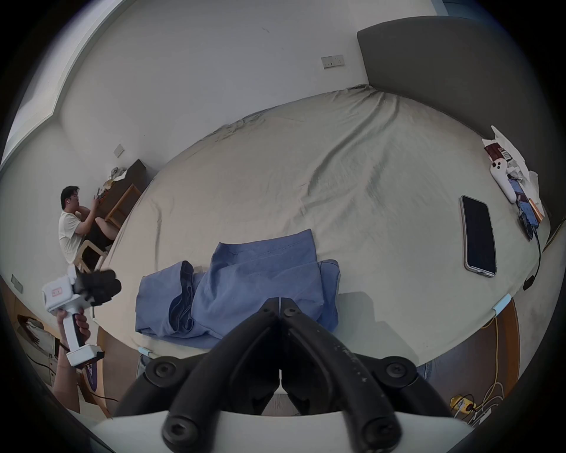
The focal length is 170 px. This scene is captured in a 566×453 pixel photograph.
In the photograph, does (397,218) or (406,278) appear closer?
(406,278)

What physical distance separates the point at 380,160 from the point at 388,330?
13.72 inches

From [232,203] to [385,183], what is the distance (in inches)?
14.08

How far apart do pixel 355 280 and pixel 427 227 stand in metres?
0.153

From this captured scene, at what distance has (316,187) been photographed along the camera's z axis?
34.3 cm

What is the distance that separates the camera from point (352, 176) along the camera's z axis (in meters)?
0.328

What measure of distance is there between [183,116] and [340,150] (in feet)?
4.541

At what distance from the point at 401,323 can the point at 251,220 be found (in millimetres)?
317

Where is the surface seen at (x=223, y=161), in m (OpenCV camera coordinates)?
(-0.251, -0.276, 0.643)

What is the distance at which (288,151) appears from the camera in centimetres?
49.1

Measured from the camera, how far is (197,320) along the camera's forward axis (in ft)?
0.690

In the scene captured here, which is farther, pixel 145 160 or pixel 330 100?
pixel 145 160

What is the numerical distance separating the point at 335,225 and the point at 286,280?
0.126 meters

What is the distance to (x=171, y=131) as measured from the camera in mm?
1116

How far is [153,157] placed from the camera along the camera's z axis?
1.261 m

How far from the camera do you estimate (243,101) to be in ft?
3.415

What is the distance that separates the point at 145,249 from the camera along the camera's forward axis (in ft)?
1.486

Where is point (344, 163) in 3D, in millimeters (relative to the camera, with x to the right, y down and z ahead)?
(146, -152, 365)

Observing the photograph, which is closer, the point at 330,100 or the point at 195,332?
the point at 195,332

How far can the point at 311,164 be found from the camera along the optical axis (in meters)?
0.402

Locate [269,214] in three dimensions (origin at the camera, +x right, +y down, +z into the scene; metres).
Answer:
(-0.028, -0.025, 0.339)

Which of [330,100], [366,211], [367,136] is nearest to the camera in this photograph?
[366,211]

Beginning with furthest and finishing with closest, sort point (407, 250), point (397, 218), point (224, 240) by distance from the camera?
point (224, 240), point (397, 218), point (407, 250)
